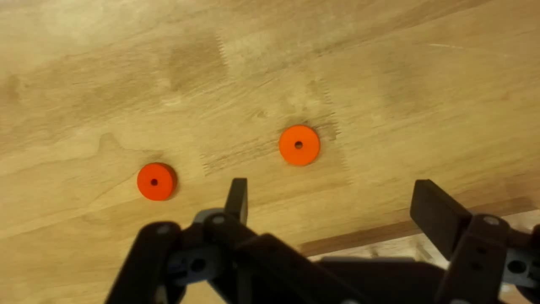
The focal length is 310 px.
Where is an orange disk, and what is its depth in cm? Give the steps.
Location: (298, 139)
Edges: (279, 145), (319, 145)
Span in the image = 319 - 279 = 40 px
True span ~ 3.7 cm
Distance = focal length * true span / span in the image = 310 * 3.7 / 40 = 28.7 cm
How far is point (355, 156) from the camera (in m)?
0.288
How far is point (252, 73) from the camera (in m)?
0.287
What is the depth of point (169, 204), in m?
0.307
